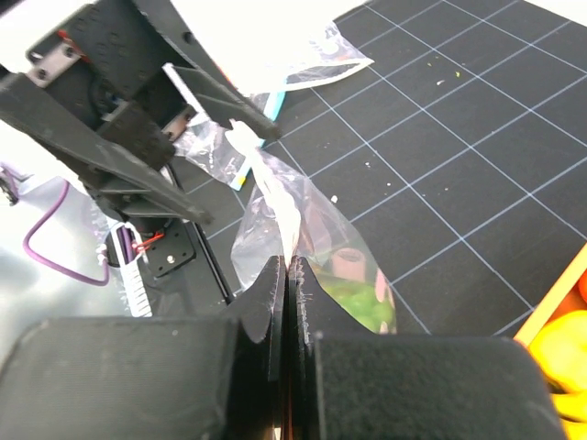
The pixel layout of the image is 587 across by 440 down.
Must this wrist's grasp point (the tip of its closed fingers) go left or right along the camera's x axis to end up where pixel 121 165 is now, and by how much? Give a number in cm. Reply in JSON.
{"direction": "left", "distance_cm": 9.3}

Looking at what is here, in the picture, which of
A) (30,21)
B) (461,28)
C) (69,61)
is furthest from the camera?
(461,28)

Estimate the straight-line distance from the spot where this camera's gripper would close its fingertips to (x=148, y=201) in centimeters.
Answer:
13.2

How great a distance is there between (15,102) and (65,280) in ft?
1.587

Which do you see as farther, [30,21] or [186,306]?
[186,306]

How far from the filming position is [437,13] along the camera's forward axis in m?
0.681

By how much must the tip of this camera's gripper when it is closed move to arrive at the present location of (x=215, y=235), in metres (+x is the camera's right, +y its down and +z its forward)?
(-0.118, 0.006, 0.396)

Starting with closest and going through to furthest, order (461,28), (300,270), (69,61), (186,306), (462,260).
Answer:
1. (300,270)
2. (69,61)
3. (462,260)
4. (186,306)
5. (461,28)

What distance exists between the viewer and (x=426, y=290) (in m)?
0.430

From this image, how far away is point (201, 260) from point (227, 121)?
0.318 m

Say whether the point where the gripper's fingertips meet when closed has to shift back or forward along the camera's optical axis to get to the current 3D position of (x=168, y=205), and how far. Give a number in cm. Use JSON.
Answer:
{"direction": "forward", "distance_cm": 6.8}

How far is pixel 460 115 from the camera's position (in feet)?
1.794

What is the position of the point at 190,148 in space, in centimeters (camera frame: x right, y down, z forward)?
(-17.6, -12.1, 60.4)

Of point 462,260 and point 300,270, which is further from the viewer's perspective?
point 462,260

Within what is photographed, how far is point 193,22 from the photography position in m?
0.678

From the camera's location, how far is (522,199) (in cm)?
45.6

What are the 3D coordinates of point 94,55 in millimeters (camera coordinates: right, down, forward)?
(-115, -95, 205)

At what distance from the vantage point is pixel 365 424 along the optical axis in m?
0.028

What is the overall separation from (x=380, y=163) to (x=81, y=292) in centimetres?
49.9

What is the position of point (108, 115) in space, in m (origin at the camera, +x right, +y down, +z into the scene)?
(-0.119, -0.066, 0.228)

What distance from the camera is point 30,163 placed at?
73.2 cm

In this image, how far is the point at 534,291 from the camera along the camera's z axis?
399 mm

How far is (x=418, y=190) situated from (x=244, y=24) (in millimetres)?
504

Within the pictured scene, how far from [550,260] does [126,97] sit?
0.461 m

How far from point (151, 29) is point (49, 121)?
0.085 meters

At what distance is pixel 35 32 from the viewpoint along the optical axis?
0.231m

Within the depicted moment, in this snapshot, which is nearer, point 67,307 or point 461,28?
point 67,307
